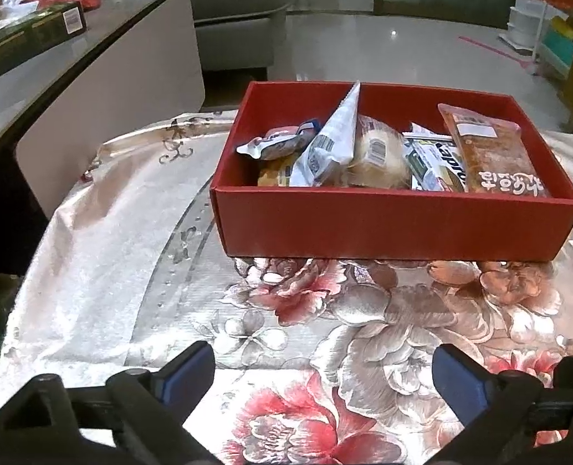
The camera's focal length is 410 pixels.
**Can you tell me whether the shiny floral cloth at (264, 310) or the surface at (443, 66) is closer to the camera?**
The shiny floral cloth at (264, 310), by the look of it.

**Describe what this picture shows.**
An open red box holding several packets sits on a shiny cloth with a flower pattern, with gripper fingers in the foreground.

**Which one's further back, the surface at (470, 163) or the dark green box at (18, 45)?**
The dark green box at (18, 45) is the more distant one.

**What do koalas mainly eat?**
Koalas mainly eat eucalyptus leaves.

**The surface at (249, 149): how much farther than the red cardboard box at (390, 223)? Round it.**
About 5 centimetres.

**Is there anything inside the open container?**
Yes, there is.

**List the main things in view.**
box, packets, patterned cloth, gripper fingers

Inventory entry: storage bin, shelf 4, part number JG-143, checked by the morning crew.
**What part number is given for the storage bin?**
The part number is JG-143.

